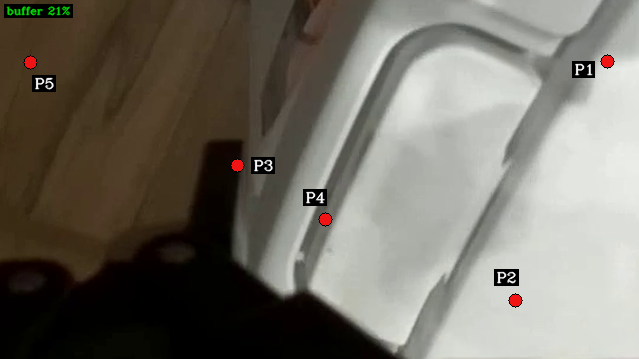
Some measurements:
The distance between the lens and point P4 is 21.8cm.
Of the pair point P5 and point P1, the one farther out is point P5.
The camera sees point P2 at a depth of 22.8cm.
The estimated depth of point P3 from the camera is 14.7cm.
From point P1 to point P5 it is 69.7cm.
